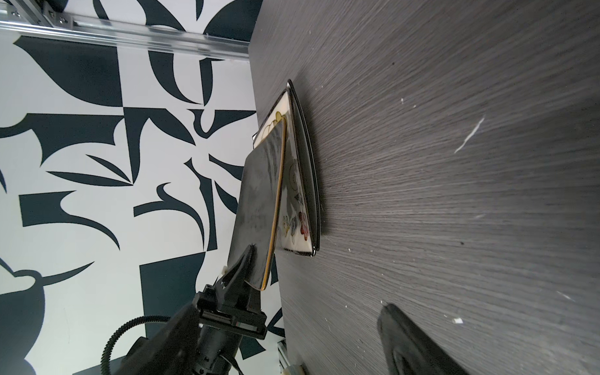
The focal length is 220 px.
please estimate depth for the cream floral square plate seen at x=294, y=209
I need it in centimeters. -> Approximately 33.2 cm
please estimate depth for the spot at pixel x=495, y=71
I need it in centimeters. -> Approximately 12.5 cm
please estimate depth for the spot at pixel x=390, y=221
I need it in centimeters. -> Approximately 19.9 cm
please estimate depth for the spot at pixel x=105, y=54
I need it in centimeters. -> Approximately 46.3 cm
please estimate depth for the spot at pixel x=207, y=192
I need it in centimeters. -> Approximately 53.1 cm
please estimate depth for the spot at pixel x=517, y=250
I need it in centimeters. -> Approximately 12.4 cm
